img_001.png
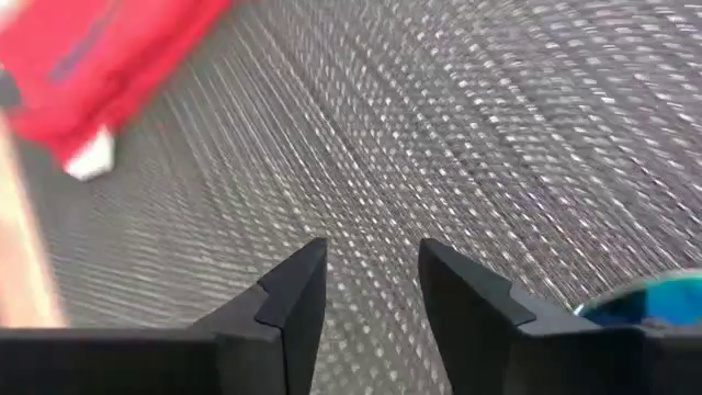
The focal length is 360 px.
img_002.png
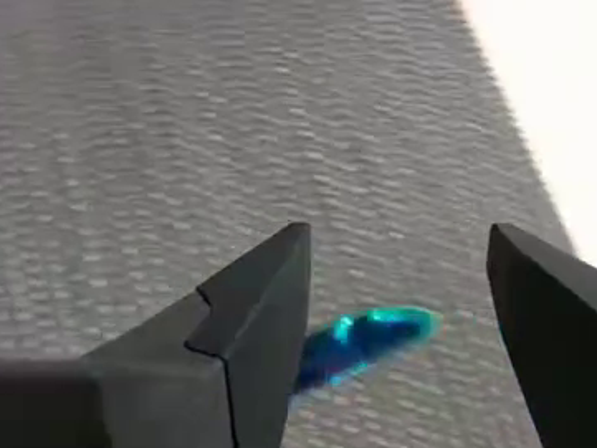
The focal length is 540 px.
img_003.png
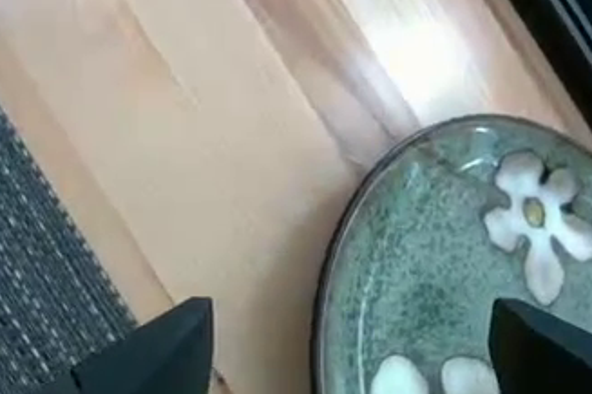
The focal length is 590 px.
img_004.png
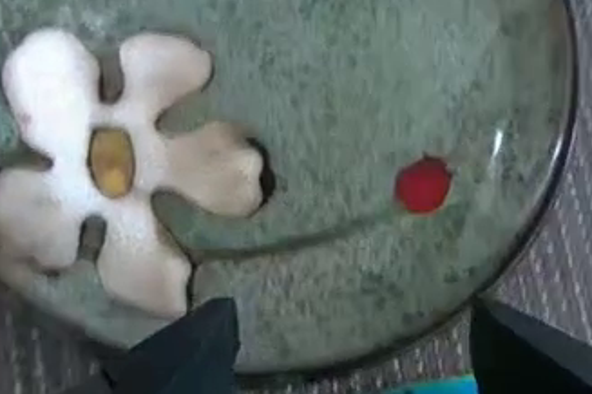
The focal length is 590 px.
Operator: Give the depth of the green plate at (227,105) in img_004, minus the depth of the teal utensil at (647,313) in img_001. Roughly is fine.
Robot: 76 mm.
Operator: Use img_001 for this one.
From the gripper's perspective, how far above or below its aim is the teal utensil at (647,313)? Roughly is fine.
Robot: 24 mm down.
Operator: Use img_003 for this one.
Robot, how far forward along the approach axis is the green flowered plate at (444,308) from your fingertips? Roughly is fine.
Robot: 115 mm.
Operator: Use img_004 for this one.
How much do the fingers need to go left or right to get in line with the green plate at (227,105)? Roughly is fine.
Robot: 40 mm to the left.
